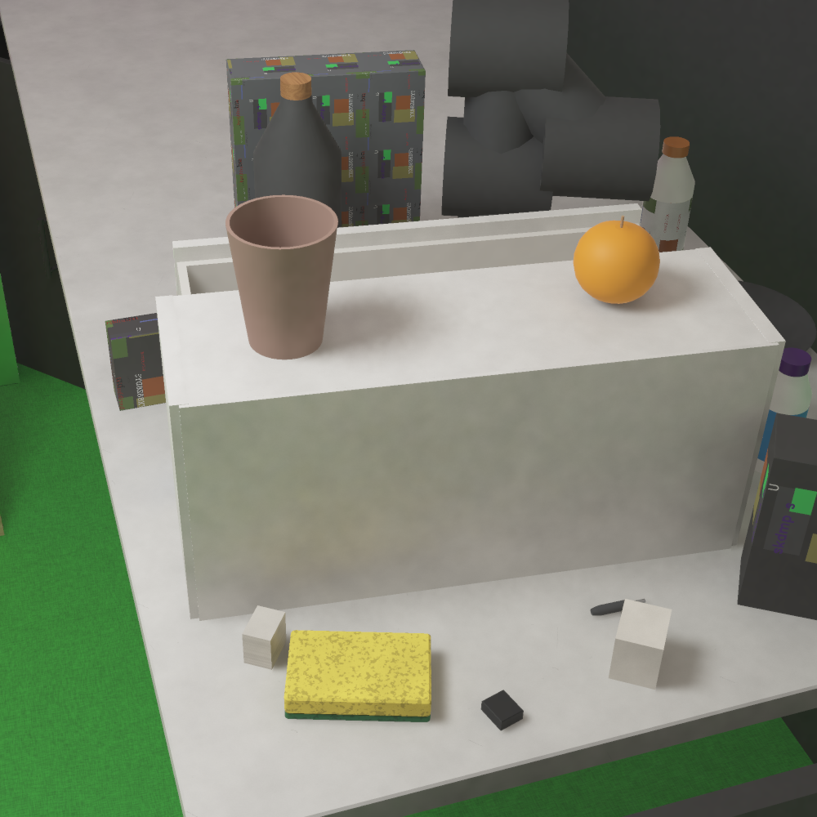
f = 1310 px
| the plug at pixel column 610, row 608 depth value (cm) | 112.8 |
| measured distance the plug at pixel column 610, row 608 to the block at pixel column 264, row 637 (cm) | 29.9 |
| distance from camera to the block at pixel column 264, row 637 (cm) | 105.4 |
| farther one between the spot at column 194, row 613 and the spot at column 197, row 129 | spot at column 197, row 129 |
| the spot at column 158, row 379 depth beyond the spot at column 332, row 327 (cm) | 26.6 |
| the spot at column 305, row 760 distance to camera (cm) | 100.0 |
